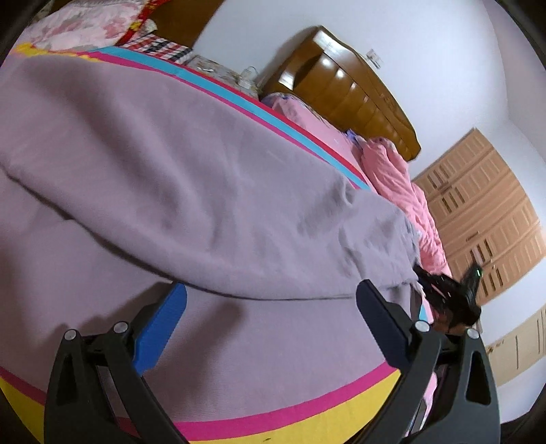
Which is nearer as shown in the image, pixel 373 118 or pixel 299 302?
pixel 299 302

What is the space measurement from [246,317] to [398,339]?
3.93 inches

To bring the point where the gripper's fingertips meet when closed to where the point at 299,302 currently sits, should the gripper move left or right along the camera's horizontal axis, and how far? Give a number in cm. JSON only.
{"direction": "right", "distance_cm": 2.4}

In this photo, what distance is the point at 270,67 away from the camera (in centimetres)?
123.0

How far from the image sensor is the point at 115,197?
0.365 ft

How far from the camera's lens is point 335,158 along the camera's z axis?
55.2 cm

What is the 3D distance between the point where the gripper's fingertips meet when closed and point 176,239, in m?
0.07

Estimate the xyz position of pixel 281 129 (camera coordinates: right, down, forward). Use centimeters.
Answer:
(2.2, -19.8, 41.1)

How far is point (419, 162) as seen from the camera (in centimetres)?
221.0

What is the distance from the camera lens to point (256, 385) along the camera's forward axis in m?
0.11

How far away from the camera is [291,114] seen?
39.37 inches

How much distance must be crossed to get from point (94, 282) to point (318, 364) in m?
0.17

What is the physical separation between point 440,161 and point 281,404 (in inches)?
131.12

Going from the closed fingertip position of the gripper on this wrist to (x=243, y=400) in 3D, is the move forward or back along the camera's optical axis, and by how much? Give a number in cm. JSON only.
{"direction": "back", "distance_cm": 3.6}

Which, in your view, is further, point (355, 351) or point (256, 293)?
point (355, 351)

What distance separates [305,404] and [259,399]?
4.3 cm

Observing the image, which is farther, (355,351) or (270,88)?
(270,88)

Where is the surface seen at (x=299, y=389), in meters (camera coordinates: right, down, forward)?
(0.021, 0.121, 0.120)

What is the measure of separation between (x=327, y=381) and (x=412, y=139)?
247.7 cm

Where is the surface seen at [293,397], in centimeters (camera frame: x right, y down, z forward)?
(1.6, 12.3, 11.3)

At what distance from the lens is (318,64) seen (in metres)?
1.11

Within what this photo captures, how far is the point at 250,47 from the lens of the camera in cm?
107.9

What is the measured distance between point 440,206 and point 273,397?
3.06 metres

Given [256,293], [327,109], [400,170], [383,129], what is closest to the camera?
[256,293]

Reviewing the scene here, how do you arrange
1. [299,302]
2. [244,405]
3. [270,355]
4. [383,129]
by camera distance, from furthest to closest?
[383,129] > [299,302] > [270,355] > [244,405]

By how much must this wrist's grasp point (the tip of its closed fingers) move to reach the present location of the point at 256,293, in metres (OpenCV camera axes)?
(-0.010, 0.015, 0.018)

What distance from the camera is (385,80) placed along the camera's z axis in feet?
4.33
